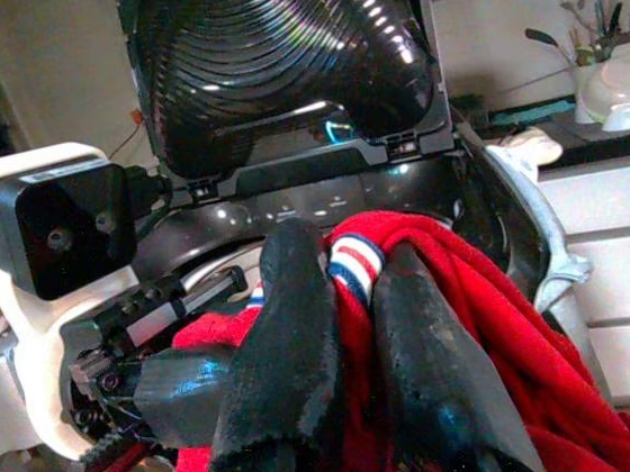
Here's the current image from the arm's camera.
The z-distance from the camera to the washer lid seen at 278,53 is 59.2 centimeters.
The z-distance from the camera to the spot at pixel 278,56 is 59.4 centimeters.
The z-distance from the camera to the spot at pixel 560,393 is 9.7 centimeters.
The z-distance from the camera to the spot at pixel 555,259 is 34.4 centimeters.
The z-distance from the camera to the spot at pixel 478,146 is 54.3 centimeters.
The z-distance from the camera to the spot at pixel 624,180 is 65.3 centimeters.
